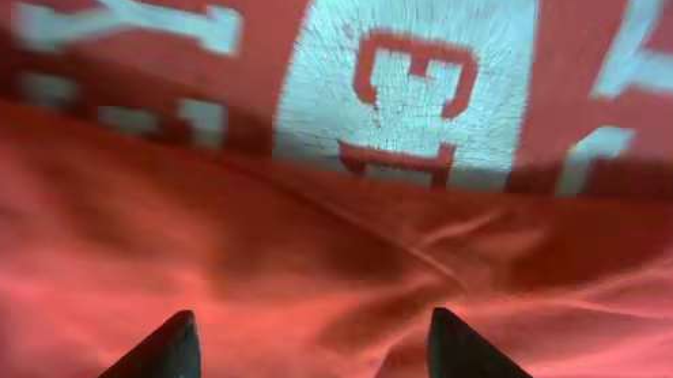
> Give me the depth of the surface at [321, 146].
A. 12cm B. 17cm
A. 12cm
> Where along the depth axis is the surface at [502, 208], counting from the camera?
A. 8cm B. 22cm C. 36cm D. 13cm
D. 13cm
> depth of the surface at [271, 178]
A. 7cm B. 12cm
B. 12cm
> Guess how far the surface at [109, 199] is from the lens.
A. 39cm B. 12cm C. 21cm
B. 12cm
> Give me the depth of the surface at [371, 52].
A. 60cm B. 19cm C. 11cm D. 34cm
C. 11cm
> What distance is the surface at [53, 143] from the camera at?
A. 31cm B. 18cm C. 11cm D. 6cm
C. 11cm
